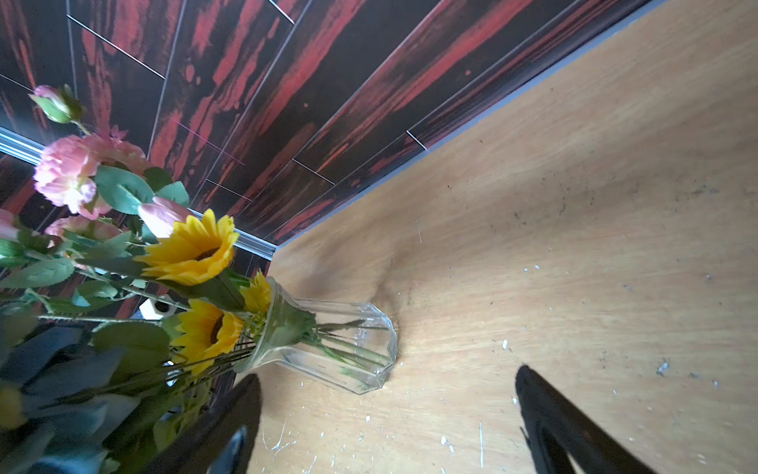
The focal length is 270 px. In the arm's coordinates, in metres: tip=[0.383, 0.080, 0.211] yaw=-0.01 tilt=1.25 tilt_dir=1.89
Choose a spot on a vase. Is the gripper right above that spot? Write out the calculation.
Vase: at (333, 339)
Spot straight below the gripper: (562, 423)
Error right in the image ~ -0.190 m
Error up in the image ~ 0.079 m
Image right, in the arm's axes = (cos(yaw), sin(yaw)) = (cos(-0.01), sin(-0.01)) = (1.000, -0.010)
Image up, in the arm's axes = (-sin(yaw), cos(yaw)) = (0.010, 1.000)
Move = error right * image right + error up * image up = -0.190 * (1.000, -0.010) + 0.079 * (0.010, 1.000) = (-0.189, 0.081) m
Target = tip + move = (0.383, 0.080) + (-0.189, 0.081) = (0.194, 0.161) m
Distance to move = sqrt((-0.189)**2 + 0.081**2) = 0.206 m
Lined up (within 0.02 m)? 0.206 >= 0.02, so no
